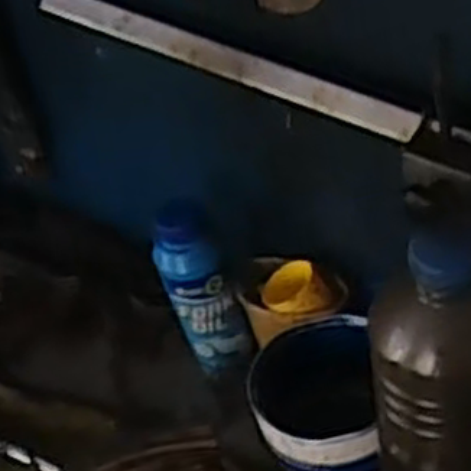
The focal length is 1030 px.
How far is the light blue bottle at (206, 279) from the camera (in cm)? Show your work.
Endpoints: (165, 204), (229, 368)
True size ≈ 12.2 cm
Size in the image = √((229 - 165)² + (368 - 204)²) = 176 px
Depth = focal length × true size / size in the image = 1030 × 12.2 / 176 = 71.4 cm
